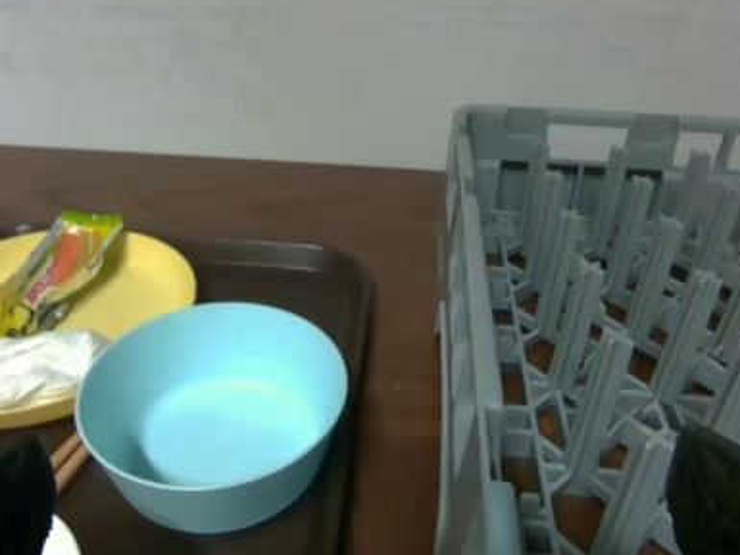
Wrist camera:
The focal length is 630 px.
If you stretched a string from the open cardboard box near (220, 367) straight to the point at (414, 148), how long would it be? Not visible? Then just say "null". null
